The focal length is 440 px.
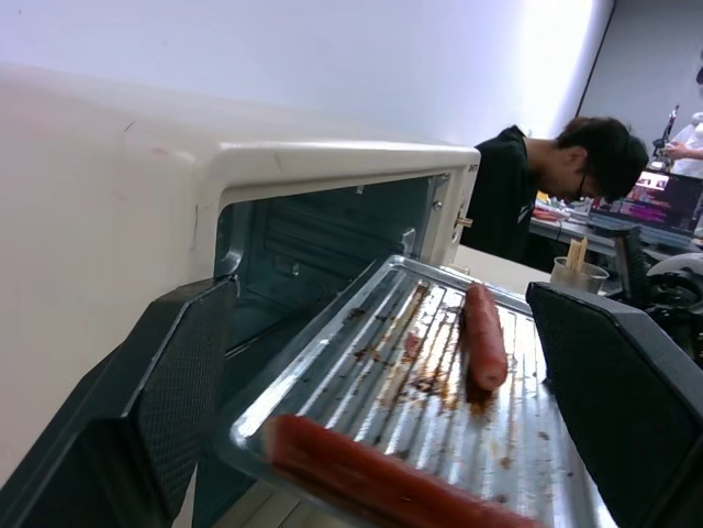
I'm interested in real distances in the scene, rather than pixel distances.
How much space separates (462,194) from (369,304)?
178 millimetres

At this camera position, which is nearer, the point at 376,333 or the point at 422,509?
the point at 422,509

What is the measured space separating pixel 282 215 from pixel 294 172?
294 mm

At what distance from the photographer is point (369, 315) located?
300 mm

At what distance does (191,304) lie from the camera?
0.08 m

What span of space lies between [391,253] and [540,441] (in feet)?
0.78

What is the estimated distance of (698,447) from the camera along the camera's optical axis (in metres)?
0.06

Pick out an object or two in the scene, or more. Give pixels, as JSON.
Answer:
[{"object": "person", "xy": [548, 183]}]

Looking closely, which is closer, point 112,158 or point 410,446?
point 112,158

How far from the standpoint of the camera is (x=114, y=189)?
0.12 metres

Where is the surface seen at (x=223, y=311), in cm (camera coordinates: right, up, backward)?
(-2.9, -1.0, -9.8)

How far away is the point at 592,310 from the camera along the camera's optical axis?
78mm

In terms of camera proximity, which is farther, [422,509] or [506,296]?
[506,296]

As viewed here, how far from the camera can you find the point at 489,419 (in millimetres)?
228

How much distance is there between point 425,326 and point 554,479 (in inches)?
5.04

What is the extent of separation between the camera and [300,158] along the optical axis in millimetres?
148

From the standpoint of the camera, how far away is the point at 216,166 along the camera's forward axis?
113mm

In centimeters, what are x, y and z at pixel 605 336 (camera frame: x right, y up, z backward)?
(4.4, -1.2, -7.4)
